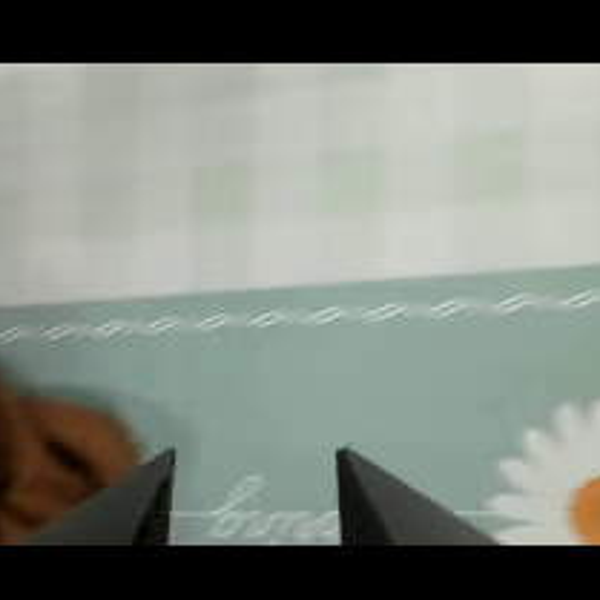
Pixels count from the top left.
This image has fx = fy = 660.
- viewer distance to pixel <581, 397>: 374 millimeters.
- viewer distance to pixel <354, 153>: 413 millimeters.
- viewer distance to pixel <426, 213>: 402 millimeters.
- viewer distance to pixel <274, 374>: 408 millimeters.
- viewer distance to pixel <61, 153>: 447 millimeters.
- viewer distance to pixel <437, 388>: 390 millimeters.
